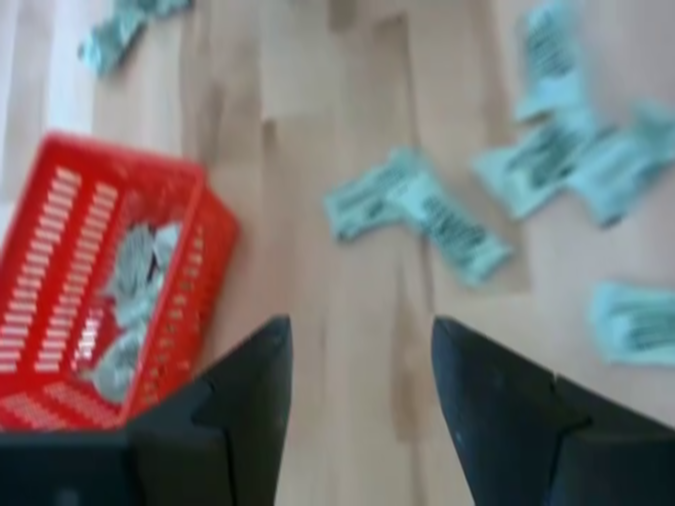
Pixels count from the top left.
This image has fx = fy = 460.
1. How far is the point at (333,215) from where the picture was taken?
About 23.1 cm
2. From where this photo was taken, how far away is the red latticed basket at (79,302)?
About 27.1 cm
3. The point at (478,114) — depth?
About 22.2 cm
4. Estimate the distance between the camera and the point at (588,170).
About 19.4 cm
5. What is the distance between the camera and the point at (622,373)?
About 18.5 cm
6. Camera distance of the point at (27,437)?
About 3.4 cm
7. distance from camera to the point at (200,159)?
About 27.1 cm
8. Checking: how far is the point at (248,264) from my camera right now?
About 24.8 cm
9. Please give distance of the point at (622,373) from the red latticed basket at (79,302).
About 28.5 cm
